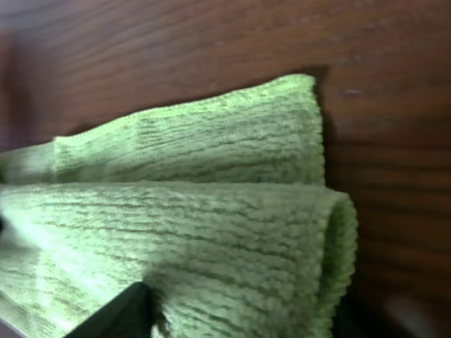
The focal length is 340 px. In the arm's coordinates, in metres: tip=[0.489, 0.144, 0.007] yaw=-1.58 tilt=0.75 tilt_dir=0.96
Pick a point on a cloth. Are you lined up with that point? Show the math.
Cloth: pixel (174, 200)
Spot straight below the gripper: (234, 308)
Gap right in the picture ≈ -0.017 m
Gap up in the picture ≈ 0.030 m
Picture right, in the arm's axes = (cos(yaw), sin(yaw)) = (cos(-1.58), sin(-1.58)) = (-0.009, -1.000)
Picture up, in the arm's axes = (-sin(yaw), cos(yaw)) = (1.000, -0.009)
Move = gap right * picture right + gap up * picture up = -0.017 * (-0.009, -1.000) + 0.030 * (1.000, -0.009) = (0.030, 0.017) m
New position = tip + move = (0.489, 0.144) + (0.030, 0.017) = (0.519, 0.161) m
Distance to move = sqrt(0.030^2 + 0.017^2) = 0.034 m
Lined up (within 0.02 m)? 0.034 >= 0.02, so no
